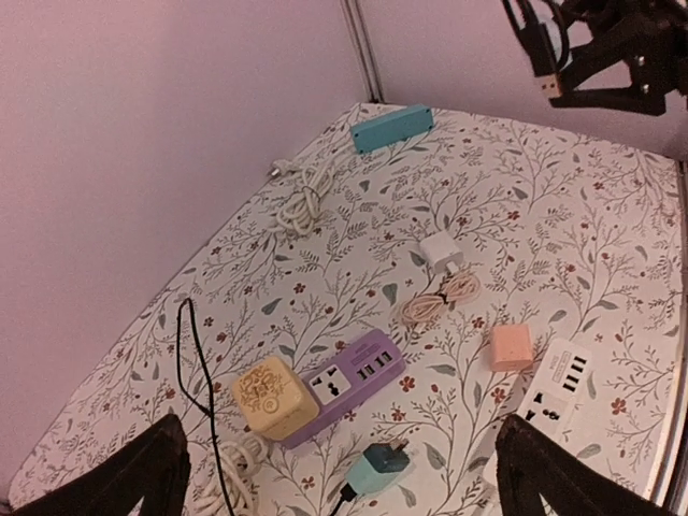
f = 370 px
**Question:** Looking at this wrist camera image, in which direction, left or right, would the purple power strip have to be shifted to sit in line with the gripper?
**Answer:** Left.

**Question:** In the picture, would the pink charger be moved right or left to get to the purple power strip?
**Answer:** Left.

